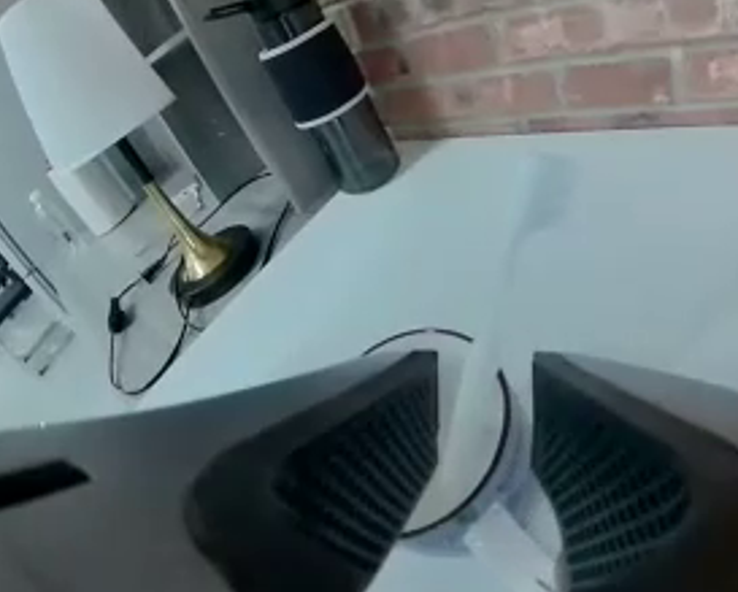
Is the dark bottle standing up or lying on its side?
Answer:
Standing upright.
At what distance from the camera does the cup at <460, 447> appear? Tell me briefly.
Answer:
Looks like 242 mm.
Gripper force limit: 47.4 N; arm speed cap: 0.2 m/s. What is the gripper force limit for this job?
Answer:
The gripper force limit is 47.4 N.
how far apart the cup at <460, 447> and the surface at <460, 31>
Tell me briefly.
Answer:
About 368 mm, straight-line.
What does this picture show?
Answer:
Two dark ribbed gripper fingers reach over a white surface toward a round white item with a dark rim and a pale brush-like object, with a lamp, a dark bottle and a brick wall behind.
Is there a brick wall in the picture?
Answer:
Yes, at the top right.
